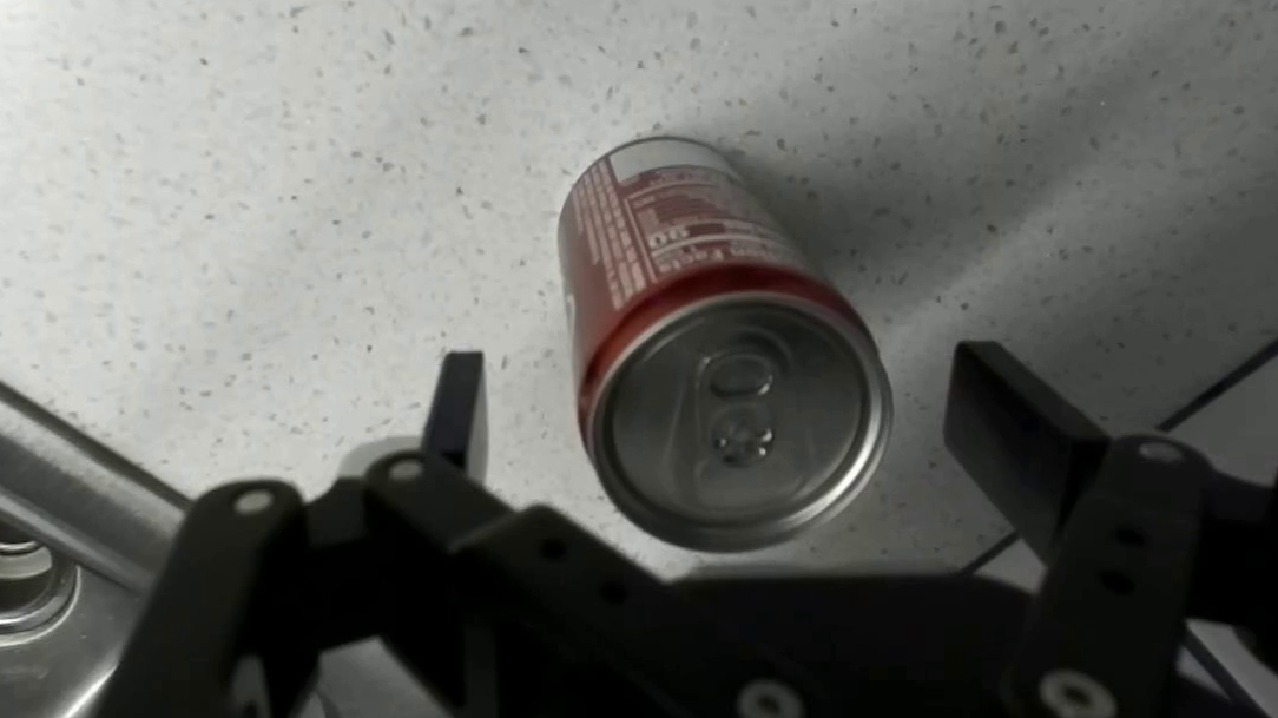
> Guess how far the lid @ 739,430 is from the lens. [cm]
15.3
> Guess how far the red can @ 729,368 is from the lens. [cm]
14.9
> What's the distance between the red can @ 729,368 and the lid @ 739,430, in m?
0.012
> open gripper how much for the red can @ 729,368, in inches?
1.9
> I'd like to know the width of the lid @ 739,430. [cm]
5.3
